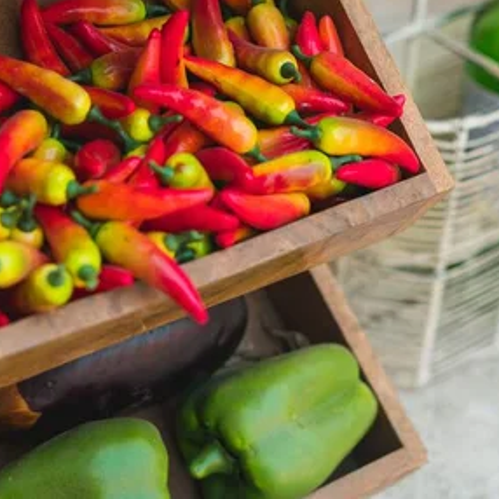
Input: is the spot at pixel x=21, y=309 more distant from the lens than the spot at pixel x=0, y=402
Format: JSON
Output: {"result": false}
Input: In this picture, how far from the camera is the orange chili pepper at x=360, y=142? In m, please. Roughly is fine. Format: JSON
Output: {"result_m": 0.86}
Input: Need depth of the spot at pixel x=437, y=341 from the camera. In m, please. Roughly is fine. Format: JSON
Output: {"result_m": 1.28}
